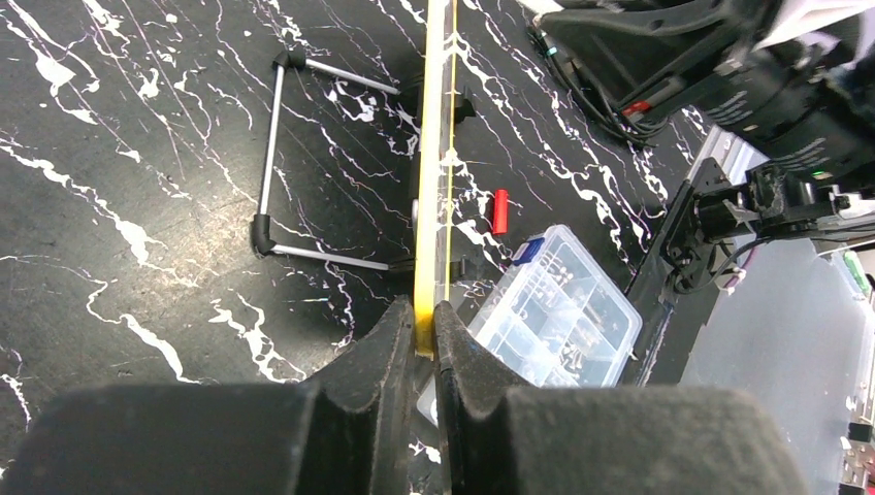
To be level with the red marker at column 499, row 210, the gripper must still advance 21 cm.
The lateral move that lines the hand up with the red marker at column 499, row 210 is 7 cm right.
